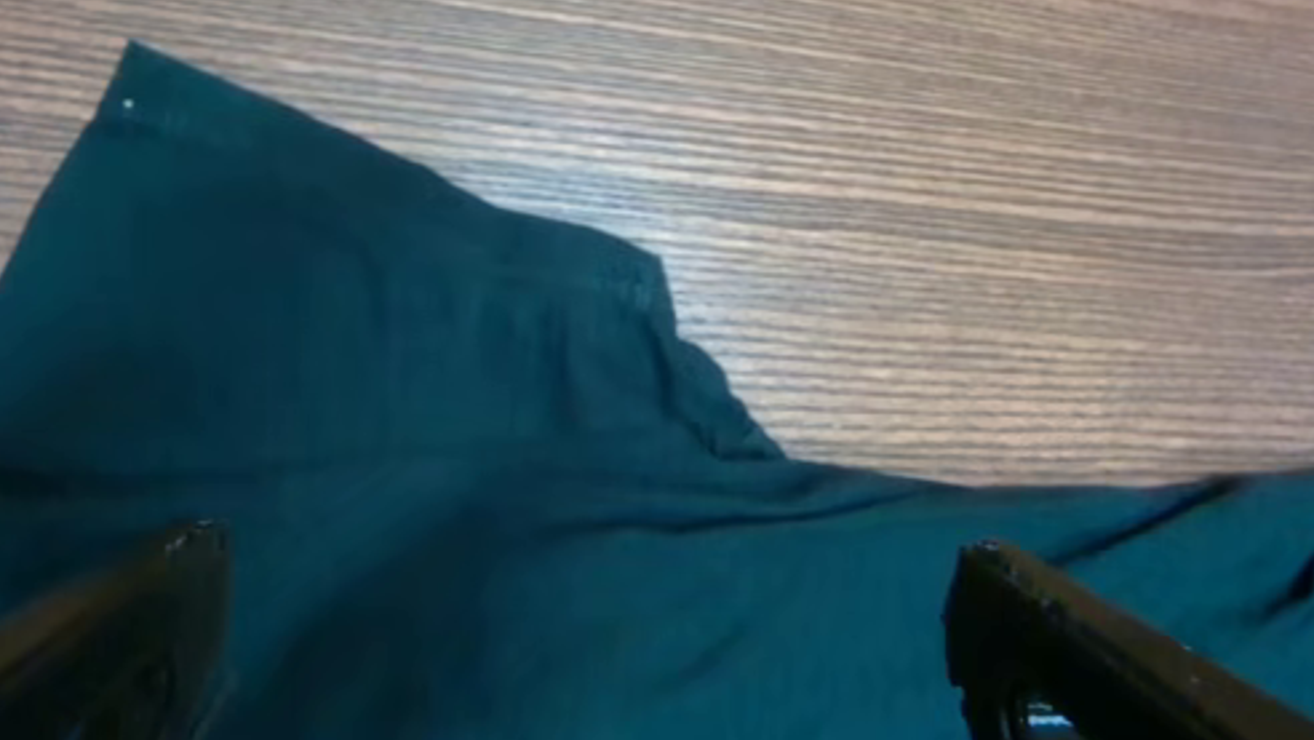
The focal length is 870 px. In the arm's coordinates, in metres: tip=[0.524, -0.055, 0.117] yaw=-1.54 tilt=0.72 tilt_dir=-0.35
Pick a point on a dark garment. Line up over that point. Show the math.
Dark garment: at (353, 364)
Going straight down, the gripper lands at: (437, 501)
Error right in the picture ~ -0.021 m
Error up in the picture ~ 0.032 m
Picture right, in the arm's axes = (cos(yaw), sin(yaw)) = (cos(-1.54), sin(-1.54)) = (0.031, -1.000)
Picture up, in the arm's axes = (-sin(yaw), cos(yaw)) = (1.000, 0.031)
Move = error right * picture right + error up * picture up = -0.021 * (0.031, -1.000) + 0.032 * (1.000, 0.031) = (0.031, 0.022) m
Target = tip + move = (0.524, -0.055) + (0.031, 0.022) = (0.555, -0.033) m
Distance to move = sqrt(0.031**2 + 0.022**2) = 0.038 m
Lined up before moving (within 0.02 m)? 0.038 >= 0.02, so no
